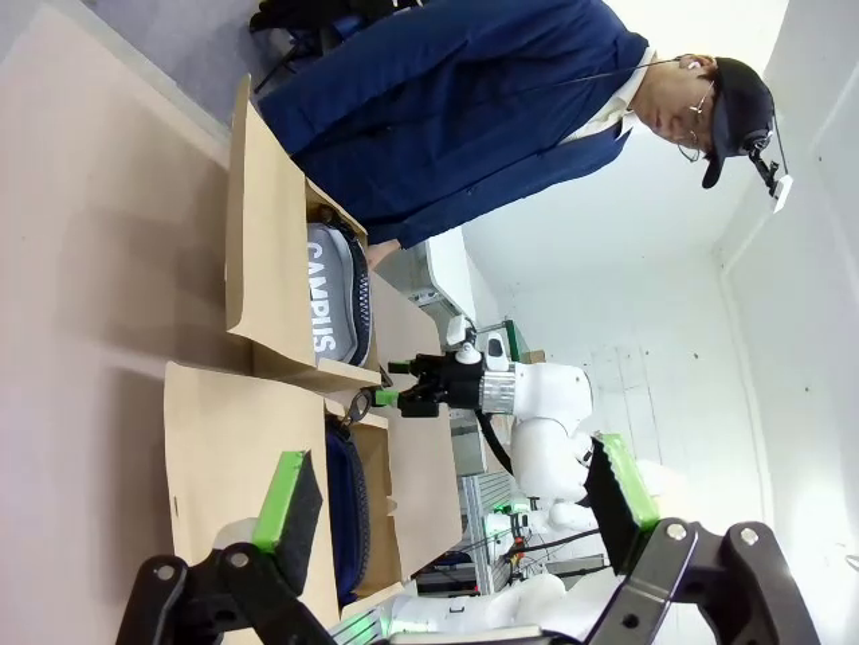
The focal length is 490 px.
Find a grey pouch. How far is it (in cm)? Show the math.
Pixel: (338, 274)
Opposite edges: (336, 222), (343, 360)
Apparent span = √((343 − 336)² + (360 − 222)²) = 138 px
Real span ≈ 17.9 cm
Distance from the camera = focal length × real span ÷ apparent span = 490 × 17.9 ÷ 138 = 63.6 cm
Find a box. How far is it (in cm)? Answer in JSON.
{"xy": [273, 202], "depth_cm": 45.0}
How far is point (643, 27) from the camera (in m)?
2.09
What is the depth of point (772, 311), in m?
2.90
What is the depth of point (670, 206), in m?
3.17
